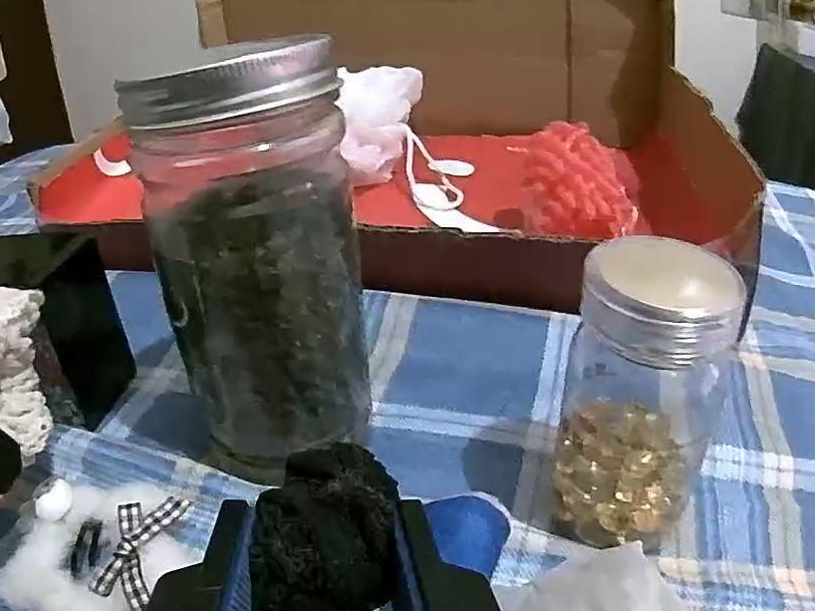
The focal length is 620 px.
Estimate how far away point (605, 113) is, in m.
0.401
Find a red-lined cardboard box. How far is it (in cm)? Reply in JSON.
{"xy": [700, 125], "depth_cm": 26.3}
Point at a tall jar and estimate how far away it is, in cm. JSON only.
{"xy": [251, 254], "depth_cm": 14.6}
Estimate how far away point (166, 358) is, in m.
0.255
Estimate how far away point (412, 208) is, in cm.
34.3
